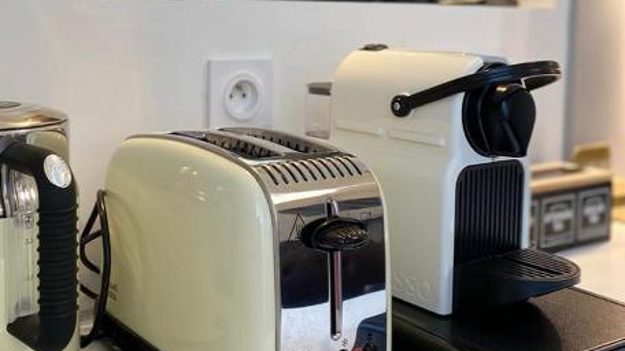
Which object, the cream colored toaster @ (252, 274) or the black power cord @ (96, 270), has more distance to the camera? Tell me briefly.
=> The black power cord is the more distant one.
